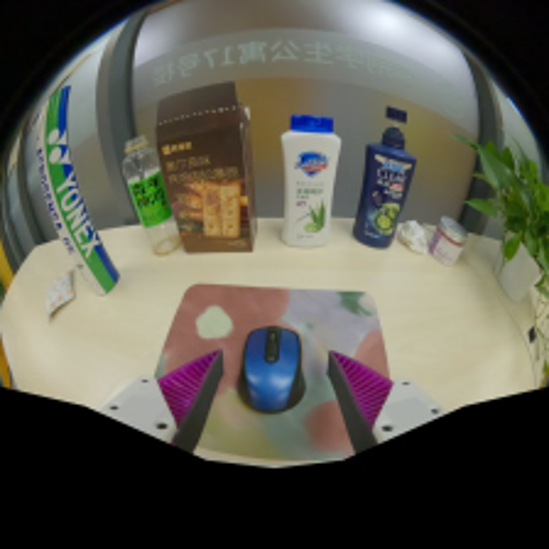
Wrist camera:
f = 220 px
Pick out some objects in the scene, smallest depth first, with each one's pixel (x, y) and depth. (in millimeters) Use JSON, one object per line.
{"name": "blue computer mouse", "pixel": [270, 378], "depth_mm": 167}
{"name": "brown cardboard box", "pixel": [204, 133], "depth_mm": 207}
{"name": "white body wash bottle", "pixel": [310, 150], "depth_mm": 235}
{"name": "clear plastic bottle", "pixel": [140, 167], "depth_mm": 237}
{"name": "dark blue pump bottle", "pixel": [388, 167], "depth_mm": 243}
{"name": "colorful mouse pad", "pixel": [209, 317], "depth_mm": 251}
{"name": "small white jar", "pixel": [447, 243], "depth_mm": 286}
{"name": "crumpled white tissue", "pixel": [412, 236], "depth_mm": 330}

